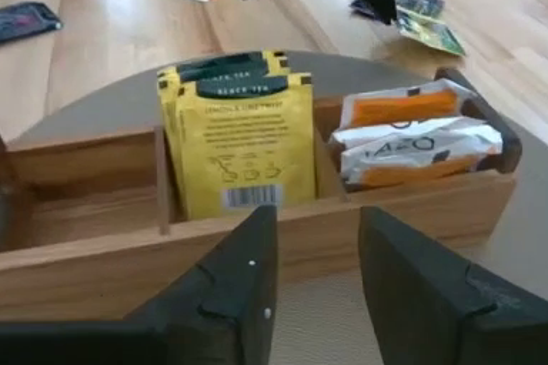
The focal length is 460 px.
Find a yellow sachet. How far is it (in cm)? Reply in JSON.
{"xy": [246, 117], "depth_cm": 22.2}
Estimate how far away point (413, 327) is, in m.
0.075
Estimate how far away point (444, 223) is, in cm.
22.0
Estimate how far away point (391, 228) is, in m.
0.091
